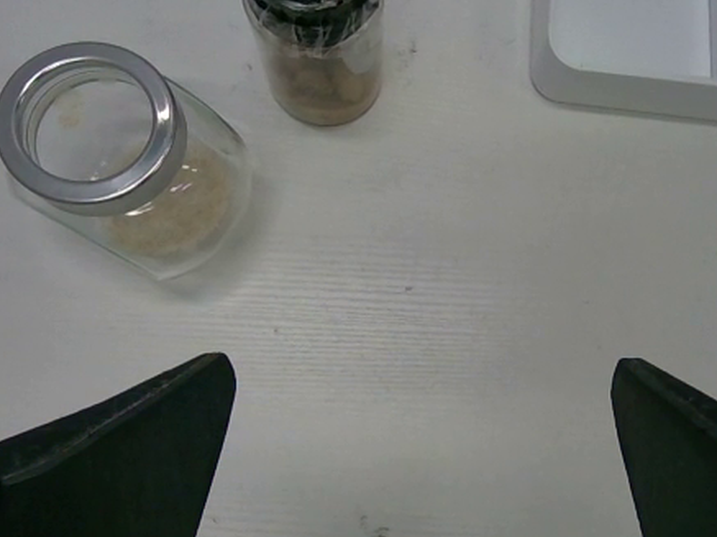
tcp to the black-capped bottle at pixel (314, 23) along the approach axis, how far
The black-capped bottle at pixel (314, 23) is 17.7 cm ahead.

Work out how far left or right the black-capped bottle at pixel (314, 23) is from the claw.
Just about 5.1 cm to the left.

